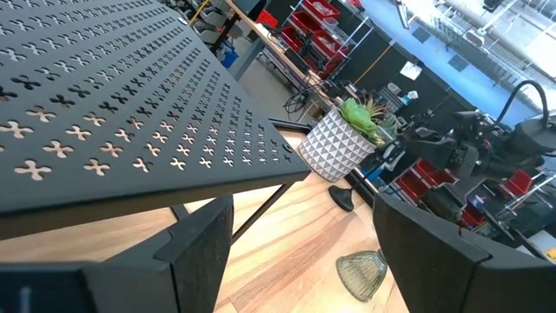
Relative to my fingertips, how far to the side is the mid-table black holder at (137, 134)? left: 2.7 inches
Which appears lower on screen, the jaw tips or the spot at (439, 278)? the spot at (439, 278)
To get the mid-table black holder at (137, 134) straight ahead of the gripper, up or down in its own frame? up
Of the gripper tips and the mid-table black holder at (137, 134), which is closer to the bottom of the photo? the gripper tips
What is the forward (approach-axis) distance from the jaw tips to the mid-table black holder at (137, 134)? 0.5 inches
